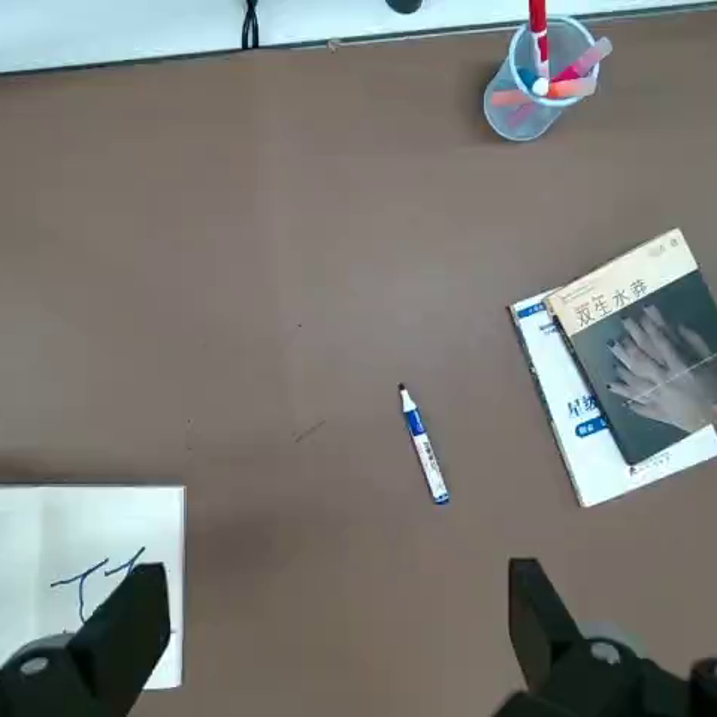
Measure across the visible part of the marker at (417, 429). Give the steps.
True size ≈ 13.3 cm
Opposite edges: (402, 385), (442, 502)
Size in pixels = √((442 − 402)² + (502 − 385)²) = 124 px
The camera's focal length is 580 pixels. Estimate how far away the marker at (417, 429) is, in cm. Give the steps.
Distance from the camera = focal length × true size / size in pixels = 580 × 13.3 / 124 = 62.2 cm
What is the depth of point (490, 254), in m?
0.642
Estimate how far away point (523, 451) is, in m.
0.640
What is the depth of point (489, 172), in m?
0.644
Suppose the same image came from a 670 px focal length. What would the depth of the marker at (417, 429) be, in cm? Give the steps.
Distance from the camera = focal length × true size / size in pixels = 670 × 13.3 / 124 = 71.9 cm
